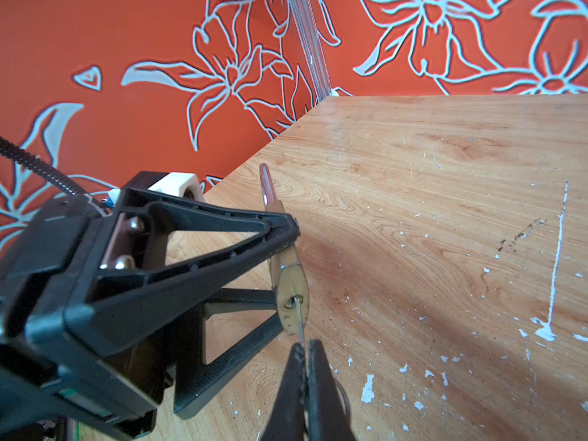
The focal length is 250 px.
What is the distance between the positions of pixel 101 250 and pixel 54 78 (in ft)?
1.661

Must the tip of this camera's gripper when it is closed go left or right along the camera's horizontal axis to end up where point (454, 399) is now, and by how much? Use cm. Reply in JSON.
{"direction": "right", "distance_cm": 11.2}

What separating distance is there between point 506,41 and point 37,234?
589 millimetres

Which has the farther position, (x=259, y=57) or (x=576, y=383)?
(x=259, y=57)

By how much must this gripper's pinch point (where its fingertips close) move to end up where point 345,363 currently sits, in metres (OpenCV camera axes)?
(0.042, 0.071, 0.125)

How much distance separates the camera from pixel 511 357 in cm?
17.8

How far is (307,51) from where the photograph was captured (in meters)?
0.661

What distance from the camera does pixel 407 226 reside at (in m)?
0.293

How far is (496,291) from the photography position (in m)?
0.210

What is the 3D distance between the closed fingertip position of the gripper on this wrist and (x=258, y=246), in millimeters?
43

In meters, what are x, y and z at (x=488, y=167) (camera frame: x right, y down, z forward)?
(0.253, -0.065, 0.304)

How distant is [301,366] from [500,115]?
46.9 centimetres

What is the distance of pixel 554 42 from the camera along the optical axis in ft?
1.108

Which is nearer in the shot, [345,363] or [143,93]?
[345,363]

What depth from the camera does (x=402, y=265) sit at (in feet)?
0.856

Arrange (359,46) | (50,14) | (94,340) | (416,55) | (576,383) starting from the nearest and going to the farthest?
(94,340), (576,383), (50,14), (416,55), (359,46)

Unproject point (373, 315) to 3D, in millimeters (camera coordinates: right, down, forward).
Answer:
(78, 86, 239)

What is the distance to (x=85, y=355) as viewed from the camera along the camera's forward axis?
8.1 centimetres

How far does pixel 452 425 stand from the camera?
0.552 feet

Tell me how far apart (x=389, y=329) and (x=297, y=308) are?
0.468 ft

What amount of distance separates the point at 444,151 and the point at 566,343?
0.848 feet

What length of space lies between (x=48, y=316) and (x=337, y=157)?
0.435 metres

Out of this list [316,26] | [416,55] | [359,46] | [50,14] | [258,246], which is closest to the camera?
[258,246]

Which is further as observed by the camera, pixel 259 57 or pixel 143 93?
pixel 259 57

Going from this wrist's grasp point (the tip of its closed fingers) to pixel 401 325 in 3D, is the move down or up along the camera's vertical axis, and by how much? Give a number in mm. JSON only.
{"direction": "down", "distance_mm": 42}

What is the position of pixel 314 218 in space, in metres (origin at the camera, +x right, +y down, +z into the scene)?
(0.031, -0.004, 0.369)

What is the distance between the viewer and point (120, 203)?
109mm
